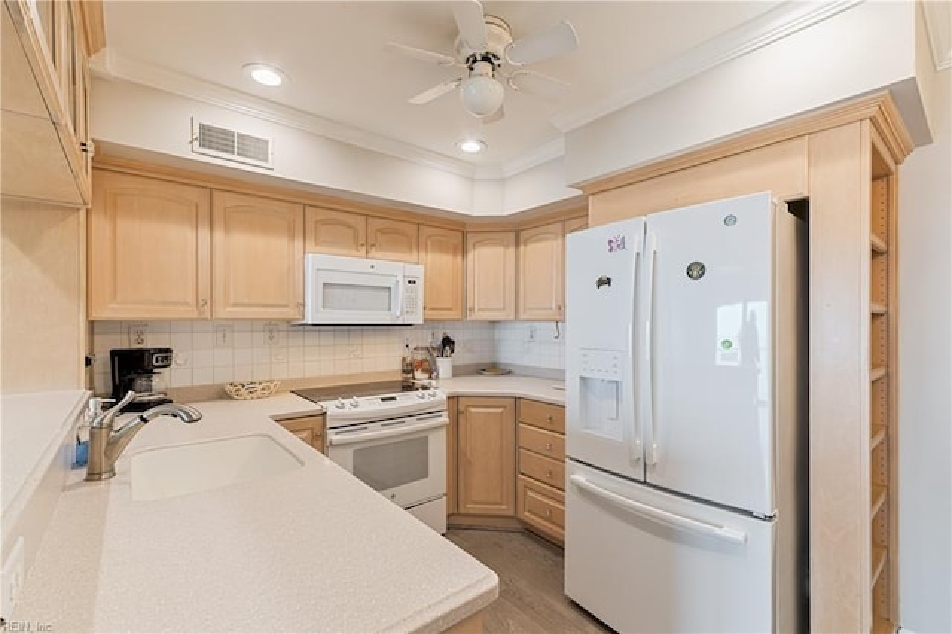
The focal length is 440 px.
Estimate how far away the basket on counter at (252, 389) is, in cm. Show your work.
Edge pixels: (223, 390), (280, 386)
Real size ≈ 33.4 cm
Size in pixels = √((280 − 223)² + (390 − 386)²) = 57 px
Distance from the camera = focal length × real size ÷ size in pixels = 440 × 33.4 ÷ 57 = 257.8 cm
